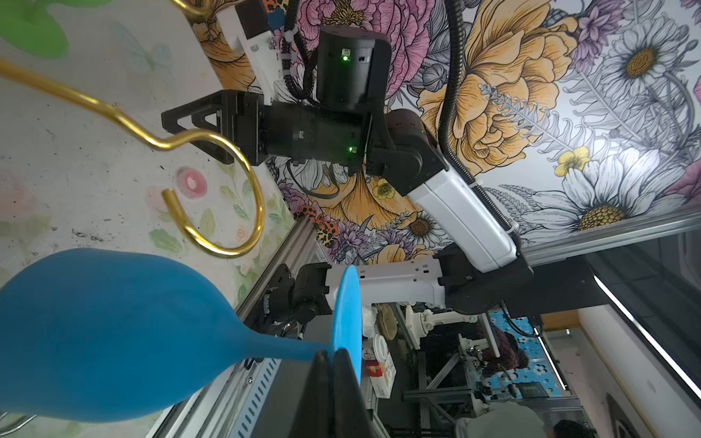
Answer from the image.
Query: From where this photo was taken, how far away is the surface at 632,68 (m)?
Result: 0.553 m
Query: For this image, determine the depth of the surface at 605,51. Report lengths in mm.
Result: 548 mm
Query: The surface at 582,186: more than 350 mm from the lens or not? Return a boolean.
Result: true
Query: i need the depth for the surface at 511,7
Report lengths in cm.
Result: 53.7 cm
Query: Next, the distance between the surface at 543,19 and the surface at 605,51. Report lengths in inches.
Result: 5.1 in
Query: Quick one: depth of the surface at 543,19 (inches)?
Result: 21.2 in
